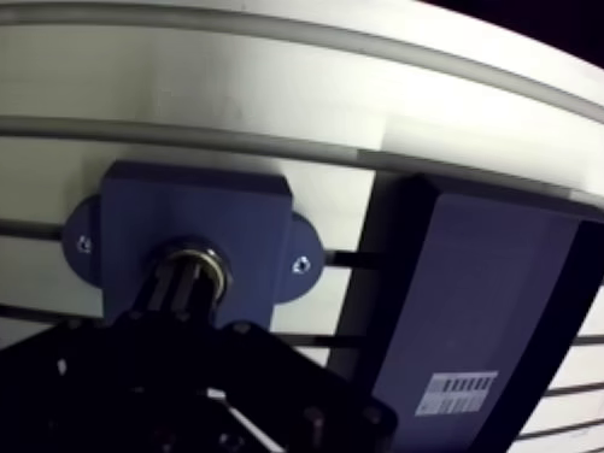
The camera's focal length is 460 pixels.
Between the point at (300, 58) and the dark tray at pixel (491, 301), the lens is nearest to the point at (300, 58).
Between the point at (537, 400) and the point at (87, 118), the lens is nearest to the point at (87, 118).
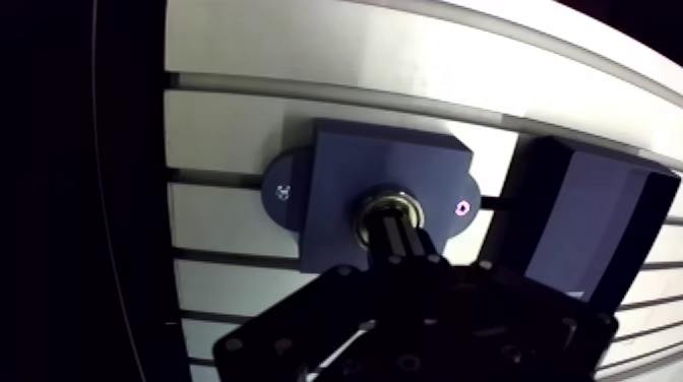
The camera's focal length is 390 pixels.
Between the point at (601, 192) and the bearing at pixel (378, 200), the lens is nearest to the bearing at pixel (378, 200).
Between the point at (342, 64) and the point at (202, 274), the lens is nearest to the point at (342, 64).
